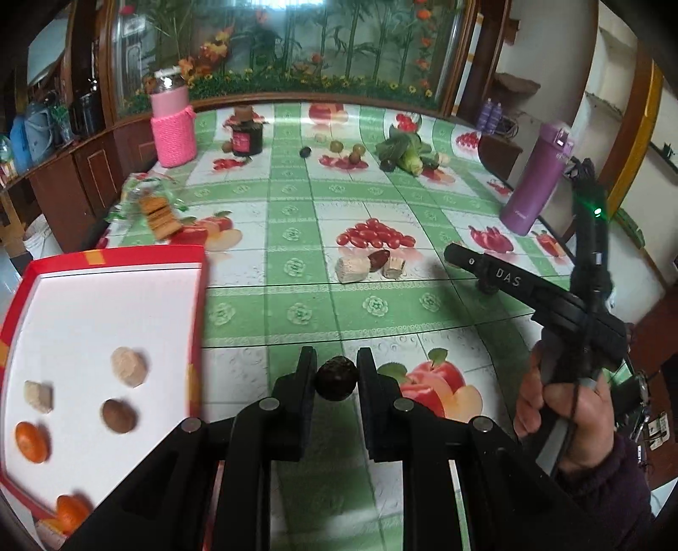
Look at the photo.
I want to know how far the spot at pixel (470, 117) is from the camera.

Roughly 1208 mm

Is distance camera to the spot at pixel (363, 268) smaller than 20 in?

Yes

